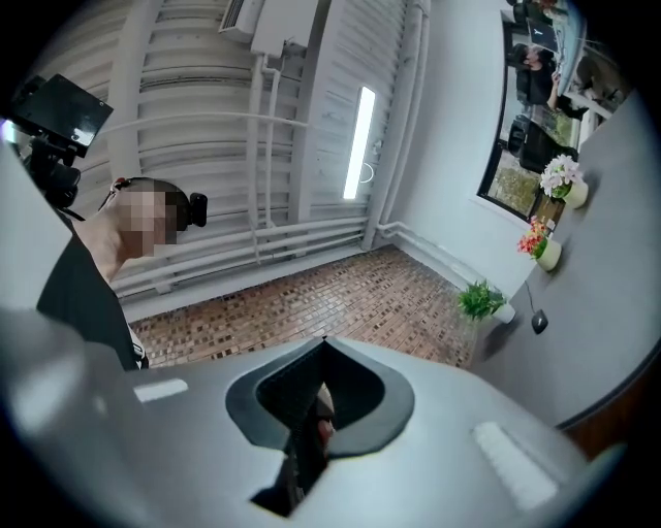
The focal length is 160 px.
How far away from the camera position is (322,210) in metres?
2.374

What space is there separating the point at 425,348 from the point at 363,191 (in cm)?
256.3

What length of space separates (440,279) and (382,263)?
1.072 metres

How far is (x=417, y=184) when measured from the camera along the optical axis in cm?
230.8

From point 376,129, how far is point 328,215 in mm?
1638

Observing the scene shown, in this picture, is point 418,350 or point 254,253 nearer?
point 418,350

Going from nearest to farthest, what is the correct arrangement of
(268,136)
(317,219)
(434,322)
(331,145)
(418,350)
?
(268,136), (418,350), (434,322), (331,145), (317,219)

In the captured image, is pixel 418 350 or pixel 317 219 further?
pixel 317 219

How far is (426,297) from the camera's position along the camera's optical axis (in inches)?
74.71

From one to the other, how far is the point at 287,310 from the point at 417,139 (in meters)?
3.258

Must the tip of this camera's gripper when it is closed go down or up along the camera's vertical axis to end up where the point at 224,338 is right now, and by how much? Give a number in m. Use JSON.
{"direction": "down", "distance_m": 0.583}

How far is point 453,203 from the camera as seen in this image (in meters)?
1.935

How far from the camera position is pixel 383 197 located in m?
2.189

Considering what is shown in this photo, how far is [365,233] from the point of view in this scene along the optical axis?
2577mm

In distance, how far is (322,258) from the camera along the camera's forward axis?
225.7cm

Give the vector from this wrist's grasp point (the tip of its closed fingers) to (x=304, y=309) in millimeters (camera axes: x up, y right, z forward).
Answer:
(-419, -244, 1370)

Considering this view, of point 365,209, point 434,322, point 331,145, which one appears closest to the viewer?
point 434,322

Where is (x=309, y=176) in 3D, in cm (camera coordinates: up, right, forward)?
(95.4, -22.9, 161.2)

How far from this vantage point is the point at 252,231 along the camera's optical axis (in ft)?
4.649

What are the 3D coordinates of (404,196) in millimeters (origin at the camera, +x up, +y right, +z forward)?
(1192, 1355, 2557)

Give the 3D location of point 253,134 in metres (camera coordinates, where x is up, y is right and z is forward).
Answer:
(1.120, -0.669, 1.061)

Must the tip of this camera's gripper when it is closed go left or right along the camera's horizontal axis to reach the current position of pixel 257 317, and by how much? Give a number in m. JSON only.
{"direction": "left", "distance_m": 0.652}

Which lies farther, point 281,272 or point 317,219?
point 317,219

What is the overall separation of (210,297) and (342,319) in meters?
1.363

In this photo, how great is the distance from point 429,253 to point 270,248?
235.8 cm

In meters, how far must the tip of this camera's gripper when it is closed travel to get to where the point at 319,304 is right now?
1.512

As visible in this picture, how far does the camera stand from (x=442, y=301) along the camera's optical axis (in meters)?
1.872
